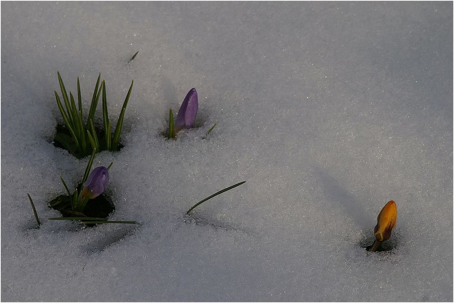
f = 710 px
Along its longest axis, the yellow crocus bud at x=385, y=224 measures 4 cm.
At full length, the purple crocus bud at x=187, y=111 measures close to 4 cm.
